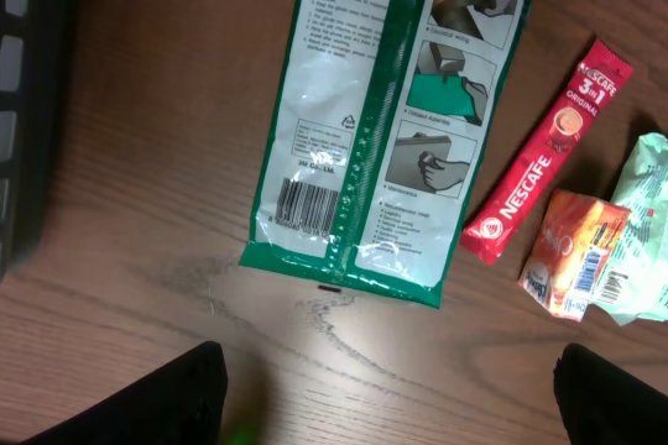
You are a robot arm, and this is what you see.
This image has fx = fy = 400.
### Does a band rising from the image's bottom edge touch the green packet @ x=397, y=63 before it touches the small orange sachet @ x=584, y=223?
No

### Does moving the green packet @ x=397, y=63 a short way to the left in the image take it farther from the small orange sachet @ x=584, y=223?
Yes

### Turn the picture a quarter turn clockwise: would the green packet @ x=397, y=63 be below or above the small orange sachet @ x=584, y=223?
Above

